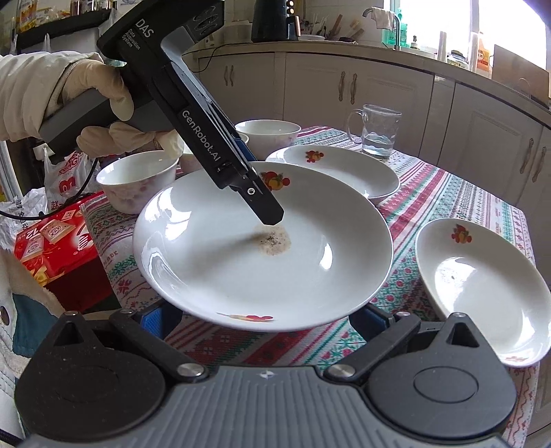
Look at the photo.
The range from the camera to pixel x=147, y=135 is 17 cm.
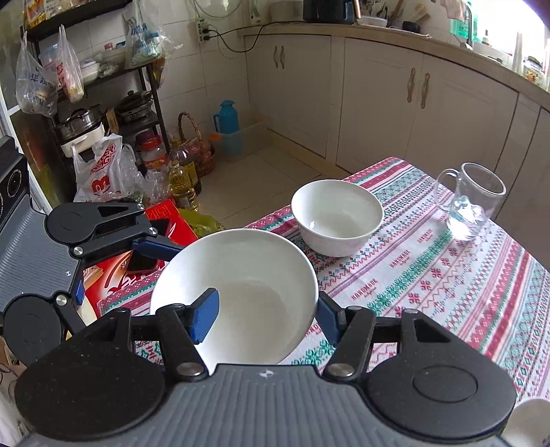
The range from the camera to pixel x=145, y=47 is 77 cm.
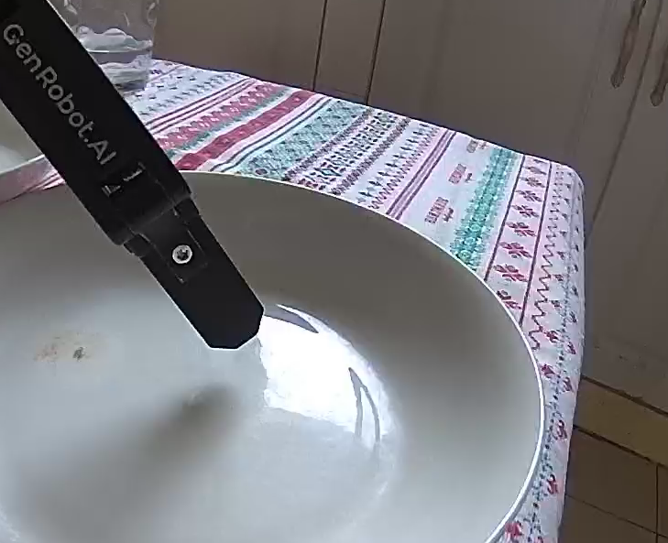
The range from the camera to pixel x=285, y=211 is 22 cm.
